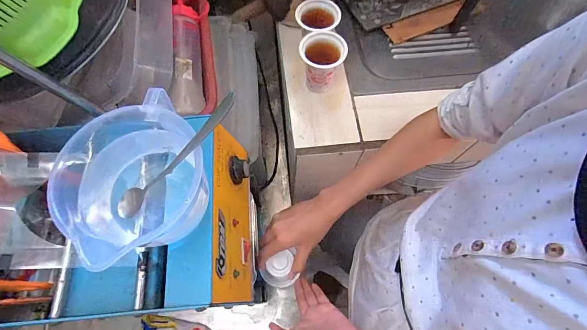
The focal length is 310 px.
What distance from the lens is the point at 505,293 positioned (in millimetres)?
232

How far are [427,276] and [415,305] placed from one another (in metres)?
0.032

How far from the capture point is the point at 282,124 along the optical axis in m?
0.723

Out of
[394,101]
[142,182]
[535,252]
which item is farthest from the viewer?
[394,101]

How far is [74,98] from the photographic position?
325mm

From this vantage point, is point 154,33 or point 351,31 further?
point 351,31

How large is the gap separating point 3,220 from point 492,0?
1.047m

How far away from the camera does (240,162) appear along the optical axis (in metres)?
0.392

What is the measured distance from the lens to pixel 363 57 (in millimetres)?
569

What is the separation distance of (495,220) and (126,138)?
32.9 cm

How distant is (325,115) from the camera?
1.711ft

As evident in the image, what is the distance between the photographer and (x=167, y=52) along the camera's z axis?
0.448m

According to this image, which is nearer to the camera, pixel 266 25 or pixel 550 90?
pixel 550 90

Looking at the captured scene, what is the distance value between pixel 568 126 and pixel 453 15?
47.8 cm

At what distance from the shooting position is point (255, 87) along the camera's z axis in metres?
0.619

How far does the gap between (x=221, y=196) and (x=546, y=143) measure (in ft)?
0.963

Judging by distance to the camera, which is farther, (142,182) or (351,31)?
(351,31)

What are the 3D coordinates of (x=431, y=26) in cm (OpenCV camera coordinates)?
(26.4, -26.6, 60.6)

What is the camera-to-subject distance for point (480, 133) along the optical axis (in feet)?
1.172

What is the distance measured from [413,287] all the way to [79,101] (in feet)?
1.348

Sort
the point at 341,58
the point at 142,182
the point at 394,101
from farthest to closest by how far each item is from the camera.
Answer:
the point at 394,101 > the point at 341,58 > the point at 142,182

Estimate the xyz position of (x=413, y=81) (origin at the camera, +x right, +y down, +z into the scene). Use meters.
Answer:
(0.210, -0.147, 0.555)

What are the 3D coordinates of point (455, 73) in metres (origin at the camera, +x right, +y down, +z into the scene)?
(0.289, -0.164, 0.565)
